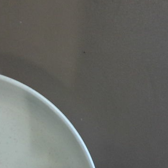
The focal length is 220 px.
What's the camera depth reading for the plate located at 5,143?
184 millimeters
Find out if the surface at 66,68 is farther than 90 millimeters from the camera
yes
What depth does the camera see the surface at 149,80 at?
170 millimeters
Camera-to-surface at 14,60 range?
184 millimeters
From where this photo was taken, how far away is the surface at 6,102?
177 millimeters
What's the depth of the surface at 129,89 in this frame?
173 millimeters
